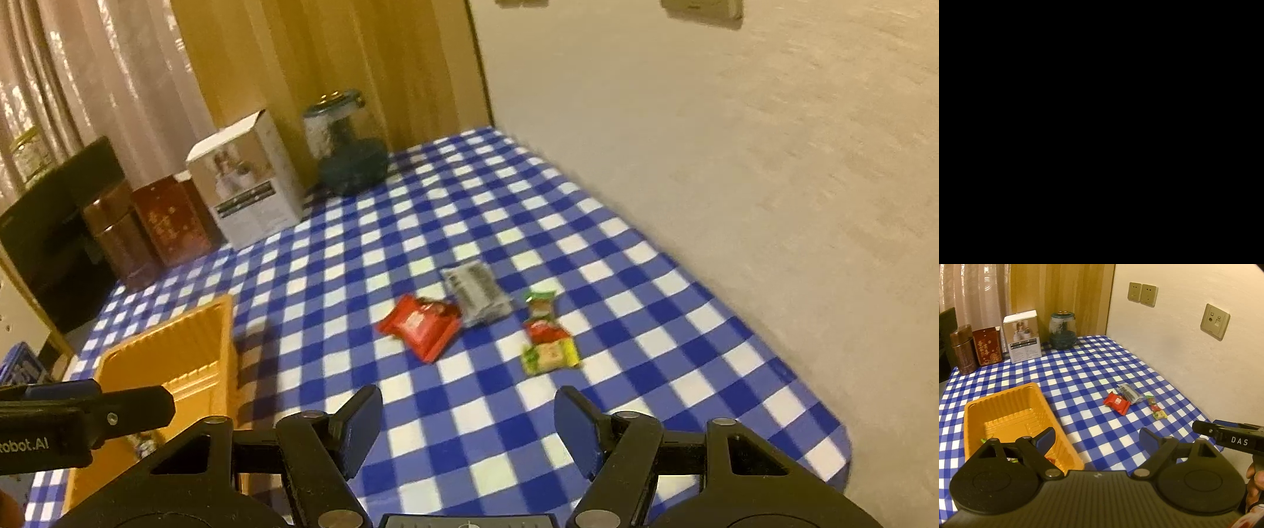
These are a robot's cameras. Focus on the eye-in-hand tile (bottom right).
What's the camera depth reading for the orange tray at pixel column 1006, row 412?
approximately 0.353 meters

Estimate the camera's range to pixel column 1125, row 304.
approximately 0.632 meters

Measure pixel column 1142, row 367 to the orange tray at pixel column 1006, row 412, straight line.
approximately 0.521 meters

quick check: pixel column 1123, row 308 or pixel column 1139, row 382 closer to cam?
pixel column 1139, row 382

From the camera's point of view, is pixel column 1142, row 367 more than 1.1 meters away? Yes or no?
no

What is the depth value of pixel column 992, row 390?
approximately 0.418 meters

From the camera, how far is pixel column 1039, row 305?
approximately 0.566 meters

